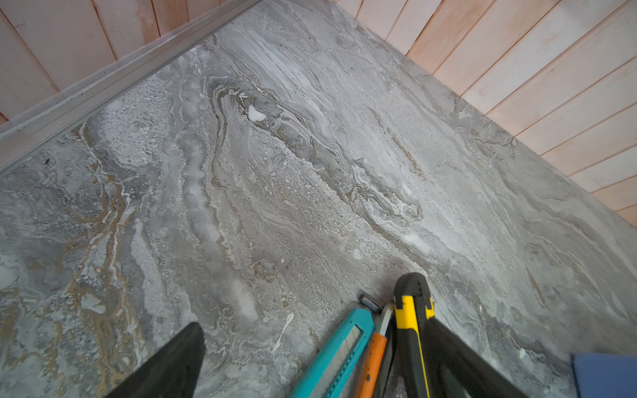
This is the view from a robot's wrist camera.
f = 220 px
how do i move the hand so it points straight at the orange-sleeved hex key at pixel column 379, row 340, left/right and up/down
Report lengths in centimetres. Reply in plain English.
Jog 5.8 cm to the right and 9.4 cm down.
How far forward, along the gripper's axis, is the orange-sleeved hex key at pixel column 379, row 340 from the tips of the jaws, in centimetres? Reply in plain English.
About 5.9 cm.
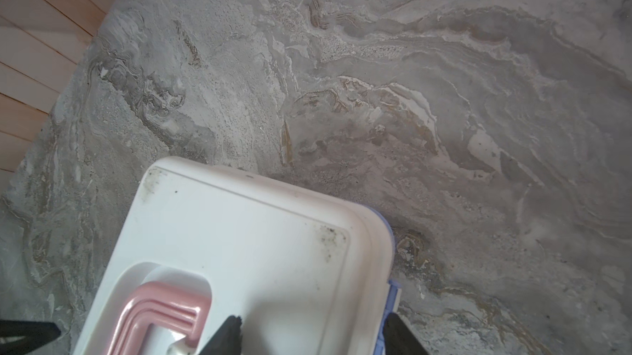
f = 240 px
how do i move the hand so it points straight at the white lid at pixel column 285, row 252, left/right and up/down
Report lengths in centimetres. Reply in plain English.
Jog 0.8 cm to the left and 2.2 cm up.
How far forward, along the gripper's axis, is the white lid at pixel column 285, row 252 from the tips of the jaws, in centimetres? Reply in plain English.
About 1.7 cm.
